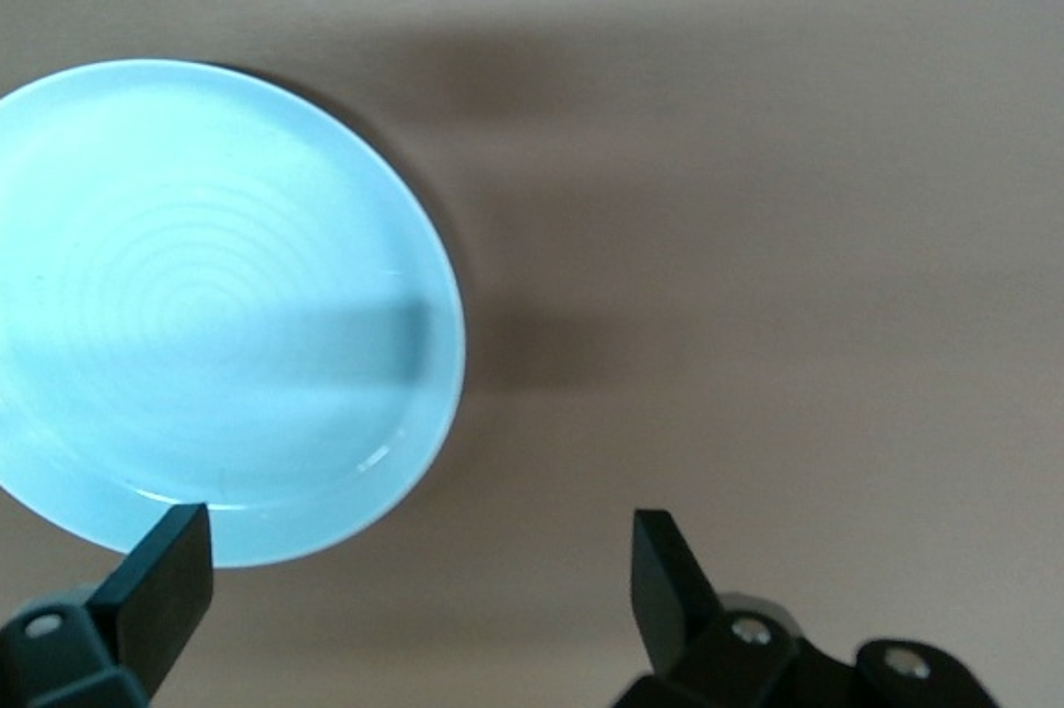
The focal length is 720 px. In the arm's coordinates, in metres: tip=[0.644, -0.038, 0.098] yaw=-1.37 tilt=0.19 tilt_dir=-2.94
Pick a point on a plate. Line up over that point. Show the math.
Plate: pixel (177, 291)
Spot straight below the gripper: (441, 360)
Offset right in the picture ≈ -0.092 m
Offset up in the picture ≈ 0.024 m
Picture right, in the arm's axes = (cos(yaw), sin(yaw)) = (cos(-1.37), sin(-1.37)) = (0.199, -0.980)
Picture up, in the arm's axes = (-sin(yaw), cos(yaw)) = (0.980, 0.199)
Move = offset right × picture right + offset up × picture up = -0.092 × (0.199, -0.980) + 0.024 × (0.980, 0.199) = (0.005, 0.095) m
Goal = tip + move = (0.644, -0.038) + (0.005, 0.095) = (0.649, 0.057) m
Distance to move = √(0.005² + 0.095²) = 0.095 m
Lined up before moving (within 0.02 m)? 0.095 ≥ 0.02, so no
